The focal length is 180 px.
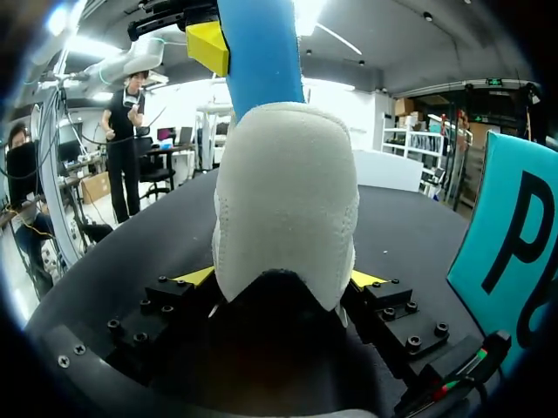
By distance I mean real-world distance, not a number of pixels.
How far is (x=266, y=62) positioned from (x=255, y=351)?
0.497 ft

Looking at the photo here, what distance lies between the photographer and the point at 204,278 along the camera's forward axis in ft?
0.285

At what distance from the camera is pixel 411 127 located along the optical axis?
9.989 ft

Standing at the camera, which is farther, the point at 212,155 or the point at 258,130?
the point at 212,155

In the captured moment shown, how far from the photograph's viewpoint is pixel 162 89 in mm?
3668

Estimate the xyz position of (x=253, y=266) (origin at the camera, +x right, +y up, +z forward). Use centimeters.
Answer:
(-1.0, -2.4, 6.7)

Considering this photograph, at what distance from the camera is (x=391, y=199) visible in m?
0.378

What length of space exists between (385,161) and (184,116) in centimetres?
500.4

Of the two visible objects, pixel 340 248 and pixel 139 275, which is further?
pixel 139 275

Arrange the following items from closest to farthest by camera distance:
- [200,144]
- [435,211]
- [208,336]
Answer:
[208,336] → [435,211] → [200,144]

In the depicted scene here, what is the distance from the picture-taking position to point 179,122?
3.981 metres

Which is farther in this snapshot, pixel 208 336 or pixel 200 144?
pixel 200 144

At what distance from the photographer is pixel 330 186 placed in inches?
2.54

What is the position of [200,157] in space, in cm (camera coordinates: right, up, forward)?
(-103.1, 62.1, 216.5)

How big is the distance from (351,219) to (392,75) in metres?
5.453

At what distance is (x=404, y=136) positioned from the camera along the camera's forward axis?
11.803 ft

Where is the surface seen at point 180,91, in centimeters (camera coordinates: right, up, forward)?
(-271.8, 310.7, 375.8)

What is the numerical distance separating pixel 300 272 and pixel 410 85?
5.073 m

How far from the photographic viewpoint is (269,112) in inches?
2.46

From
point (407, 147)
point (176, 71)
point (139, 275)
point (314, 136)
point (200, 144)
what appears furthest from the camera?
point (176, 71)

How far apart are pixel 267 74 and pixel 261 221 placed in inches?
2.70

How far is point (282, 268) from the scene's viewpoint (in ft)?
0.218

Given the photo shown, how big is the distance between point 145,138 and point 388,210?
2.836 m
